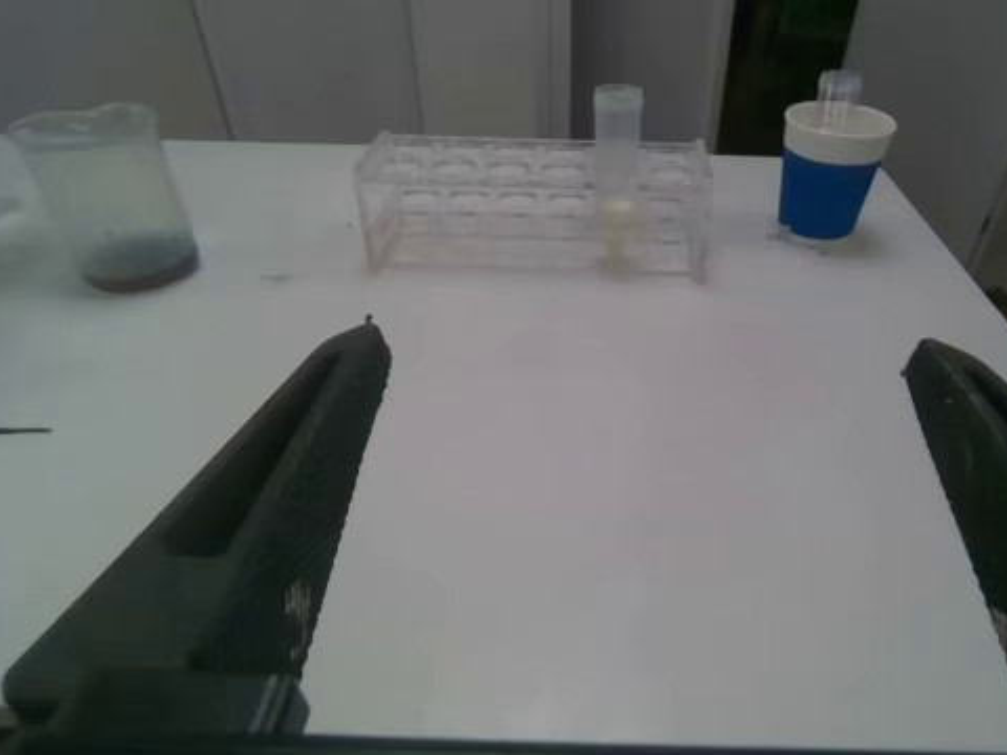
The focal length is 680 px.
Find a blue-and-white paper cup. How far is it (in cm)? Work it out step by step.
Pixel: (831, 160)
Edges: (783, 169), (873, 175)
Size in pixels = sqrt((873 - 783)^2 + (175 - 169)^2) = 90 px
True size: about 6.4 cm
Depth = focal length * true size / size in pixels = 680 * 6.4 / 90 = 48.4 cm
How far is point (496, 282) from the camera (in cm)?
47.4
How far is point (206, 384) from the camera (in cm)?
38.6
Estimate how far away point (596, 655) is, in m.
0.268
